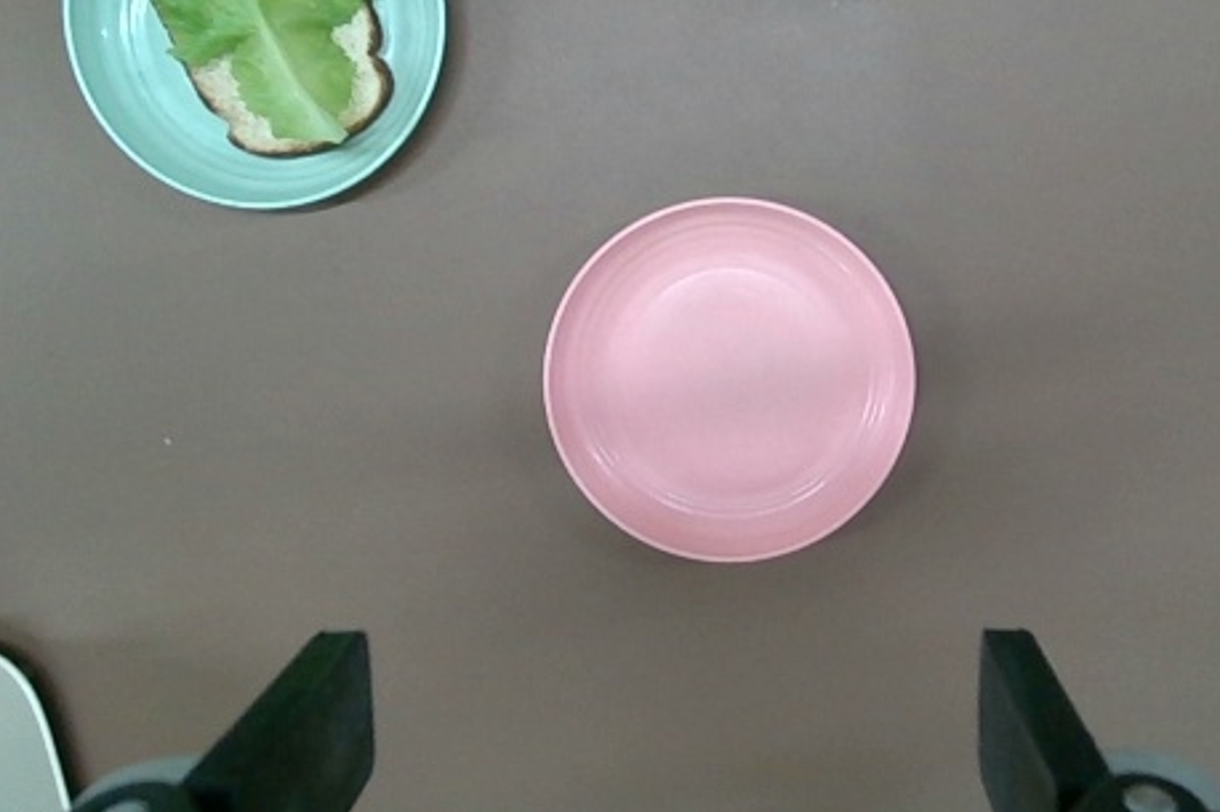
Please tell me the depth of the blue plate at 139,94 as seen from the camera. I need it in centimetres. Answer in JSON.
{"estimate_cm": 54.5}
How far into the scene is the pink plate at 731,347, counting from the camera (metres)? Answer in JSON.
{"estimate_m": 0.572}
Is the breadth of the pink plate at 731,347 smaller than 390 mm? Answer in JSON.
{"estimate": true}
